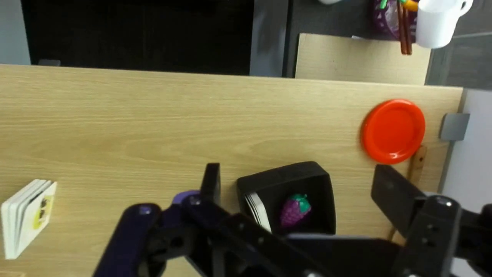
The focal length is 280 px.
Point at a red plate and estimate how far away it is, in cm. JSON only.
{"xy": [393, 128], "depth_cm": 58.1}
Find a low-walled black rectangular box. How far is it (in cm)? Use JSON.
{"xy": [301, 178], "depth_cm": 50.4}
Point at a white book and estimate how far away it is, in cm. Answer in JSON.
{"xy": [26, 209], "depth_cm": 43.0}
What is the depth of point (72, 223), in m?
0.53
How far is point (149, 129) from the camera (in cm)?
50.3
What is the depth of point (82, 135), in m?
0.49
